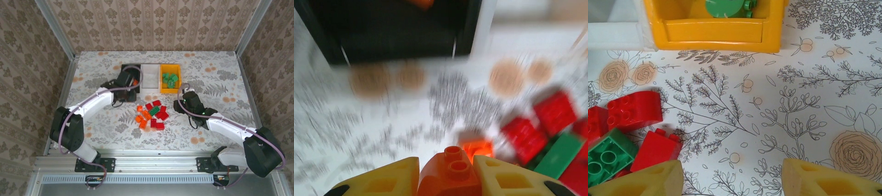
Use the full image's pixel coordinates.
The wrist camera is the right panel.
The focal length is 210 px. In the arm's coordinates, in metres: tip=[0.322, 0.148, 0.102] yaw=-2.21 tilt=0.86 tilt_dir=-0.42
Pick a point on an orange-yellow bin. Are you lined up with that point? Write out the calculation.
Orange-yellow bin: pixel (718, 34)
Spot straight below the gripper: (757, 172)
Gap right in the image ≈ -0.022 m
Gap up in the image ≈ 0.113 m
Image right, in the arm's axes = (cos(yaw), sin(yaw)) = (cos(-2.21), sin(-2.21)) = (-0.597, -0.803)
Image up, in the arm's axes = (-sin(yaw), cos(yaw)) = (0.803, -0.597)
Move = gap right × image right + gap up × image up = -0.022 × (-0.597, -0.803) + 0.113 × (0.803, -0.597) = (0.104, -0.050) m
Target = tip + move = (0.322, 0.148) + (0.104, -0.050) = (0.426, 0.098) m
Distance to move = √(0.104² + (-0.050)²) = 0.115 m
Lined up (within 0.02 m)? 0.115 ≥ 0.02, so no
